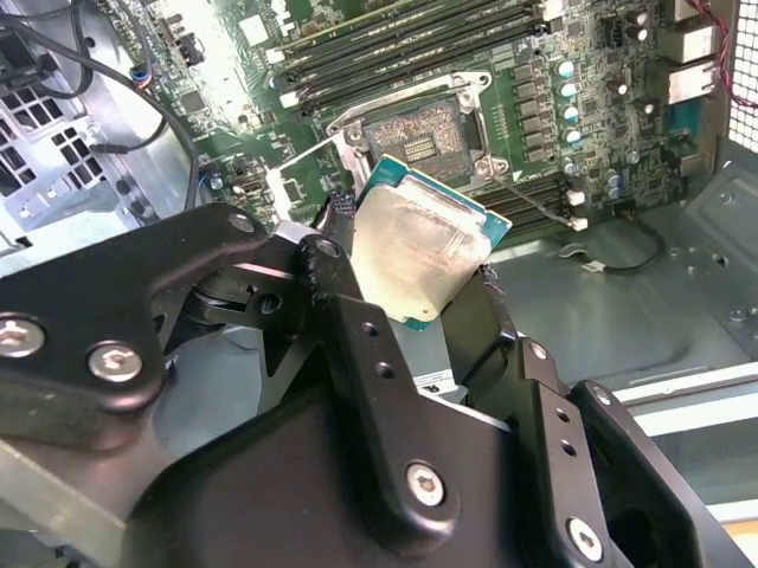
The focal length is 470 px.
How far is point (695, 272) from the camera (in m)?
0.26
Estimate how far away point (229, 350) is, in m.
0.36
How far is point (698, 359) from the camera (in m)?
0.22
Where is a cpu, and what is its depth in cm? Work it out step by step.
Location: (416, 255)
Endpoints: (354, 215), (468, 279)
Apparent size = sqrt((468 - 354)**2 + (279 - 215)**2) = 131 px
True size ~ 4.1 cm
Depth = focal length * true size / apparent size = 470 * 4.1 / 131 = 14.7 cm
